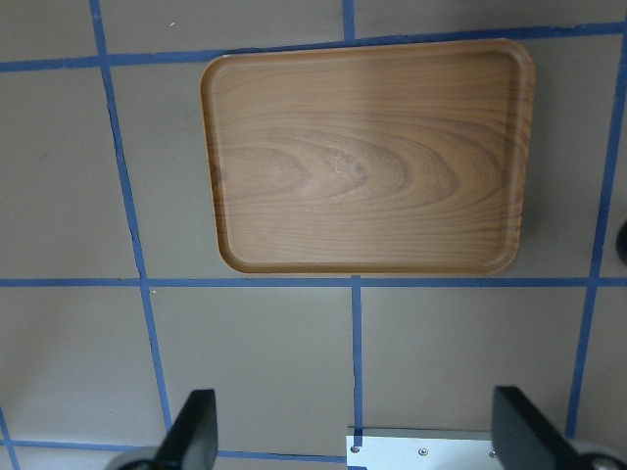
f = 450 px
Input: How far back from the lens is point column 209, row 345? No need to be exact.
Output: 0.54 metres
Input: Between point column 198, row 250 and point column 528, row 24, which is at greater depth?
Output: point column 198, row 250
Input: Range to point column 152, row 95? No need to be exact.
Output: 0.45 metres
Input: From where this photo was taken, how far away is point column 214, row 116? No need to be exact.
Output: 0.45 metres
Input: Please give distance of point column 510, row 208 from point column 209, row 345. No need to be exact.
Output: 0.37 metres
